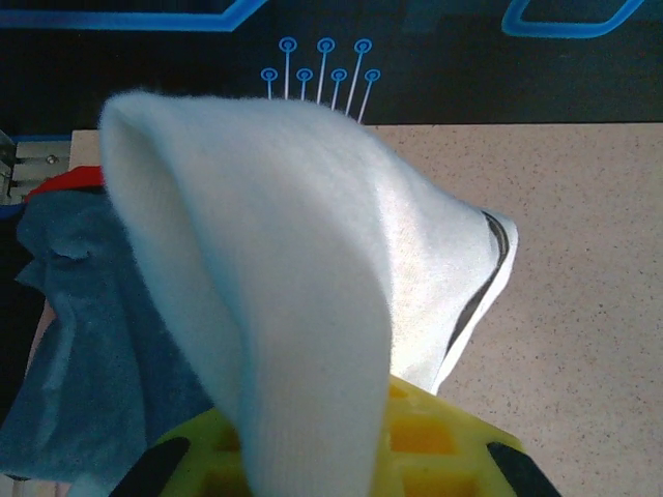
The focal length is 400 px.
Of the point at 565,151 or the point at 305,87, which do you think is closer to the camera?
the point at 305,87

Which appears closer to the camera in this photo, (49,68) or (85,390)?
(85,390)

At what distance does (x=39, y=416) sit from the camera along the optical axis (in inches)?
10.32

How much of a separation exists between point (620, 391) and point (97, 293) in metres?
0.528

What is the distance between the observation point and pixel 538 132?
54.8 cm

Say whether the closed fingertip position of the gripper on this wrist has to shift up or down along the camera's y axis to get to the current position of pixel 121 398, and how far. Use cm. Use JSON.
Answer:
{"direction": "down", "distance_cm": 6.8}

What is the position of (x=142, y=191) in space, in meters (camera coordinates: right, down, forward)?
(-0.034, -0.010, 0.071)

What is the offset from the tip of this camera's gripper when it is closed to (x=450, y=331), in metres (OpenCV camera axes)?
(0.031, -0.011, 0.017)

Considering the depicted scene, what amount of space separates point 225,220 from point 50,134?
1.710 ft

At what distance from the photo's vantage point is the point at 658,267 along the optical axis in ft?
1.646

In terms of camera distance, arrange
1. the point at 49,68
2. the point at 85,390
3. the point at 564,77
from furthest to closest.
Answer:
the point at 564,77 > the point at 49,68 > the point at 85,390

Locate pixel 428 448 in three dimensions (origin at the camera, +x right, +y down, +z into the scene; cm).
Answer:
(1.6, 3.4, 6.8)

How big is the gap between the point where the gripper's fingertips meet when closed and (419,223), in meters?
0.045

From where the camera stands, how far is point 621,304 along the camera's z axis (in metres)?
0.478

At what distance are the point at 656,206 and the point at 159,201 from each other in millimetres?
656

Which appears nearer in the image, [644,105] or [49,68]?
[49,68]

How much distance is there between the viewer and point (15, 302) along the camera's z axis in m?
0.297

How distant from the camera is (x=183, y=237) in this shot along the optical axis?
0.071m

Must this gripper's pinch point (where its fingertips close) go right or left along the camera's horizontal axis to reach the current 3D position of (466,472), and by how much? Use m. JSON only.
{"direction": "right", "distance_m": 0.017}

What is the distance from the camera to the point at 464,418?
6.9 cm

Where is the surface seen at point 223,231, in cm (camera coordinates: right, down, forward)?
(-1.8, -0.3, 6.6)

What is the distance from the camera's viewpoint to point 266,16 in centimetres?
35.2

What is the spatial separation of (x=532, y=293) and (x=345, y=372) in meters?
0.471

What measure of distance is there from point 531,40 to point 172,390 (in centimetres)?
46.4

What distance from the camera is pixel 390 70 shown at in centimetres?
43.1

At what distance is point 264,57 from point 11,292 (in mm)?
297

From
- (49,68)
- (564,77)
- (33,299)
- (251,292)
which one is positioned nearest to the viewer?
(251,292)
